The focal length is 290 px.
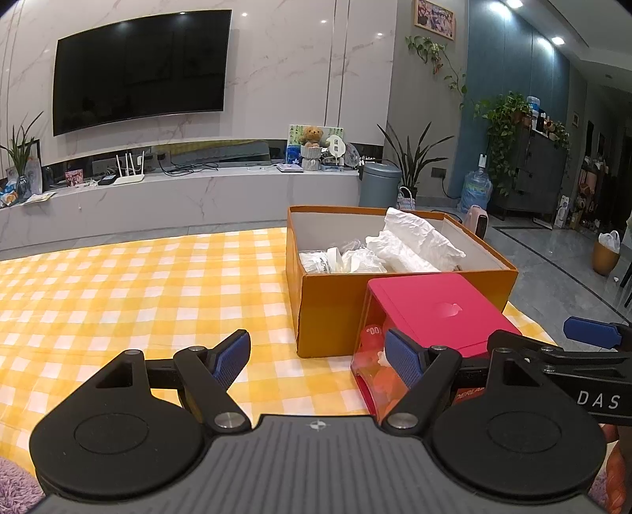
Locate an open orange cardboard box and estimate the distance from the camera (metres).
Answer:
(329, 310), 0.300 metres

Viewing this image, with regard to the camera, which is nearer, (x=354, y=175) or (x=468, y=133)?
(x=354, y=175)

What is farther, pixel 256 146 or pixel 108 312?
pixel 256 146

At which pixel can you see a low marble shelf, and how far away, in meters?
(177, 189), 1.532 meters

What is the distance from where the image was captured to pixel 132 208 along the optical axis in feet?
4.847

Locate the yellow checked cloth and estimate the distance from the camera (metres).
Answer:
[138,284], 0.419 metres

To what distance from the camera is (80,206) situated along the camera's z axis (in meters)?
1.335

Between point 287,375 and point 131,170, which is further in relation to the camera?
point 131,170

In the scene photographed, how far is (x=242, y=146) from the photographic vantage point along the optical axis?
1.779 m

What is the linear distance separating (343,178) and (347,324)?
5.368 feet

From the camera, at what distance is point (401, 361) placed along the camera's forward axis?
114mm

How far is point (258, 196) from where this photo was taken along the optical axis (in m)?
1.714

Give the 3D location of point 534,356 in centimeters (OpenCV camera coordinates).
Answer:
(10.2, 4.3, 10.7)

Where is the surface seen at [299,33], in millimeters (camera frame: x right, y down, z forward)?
(-127, -1529, 1488)

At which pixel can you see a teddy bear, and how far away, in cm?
[311,136], 181.3 cm

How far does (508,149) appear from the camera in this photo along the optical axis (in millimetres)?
2154

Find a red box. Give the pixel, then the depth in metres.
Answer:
(434, 308), 0.241 metres

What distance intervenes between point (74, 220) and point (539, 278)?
2.903 metres

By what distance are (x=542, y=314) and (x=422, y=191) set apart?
60.72 inches

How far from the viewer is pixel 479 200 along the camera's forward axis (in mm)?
2266

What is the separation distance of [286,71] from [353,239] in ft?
5.489

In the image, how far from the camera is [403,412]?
6.3 centimetres
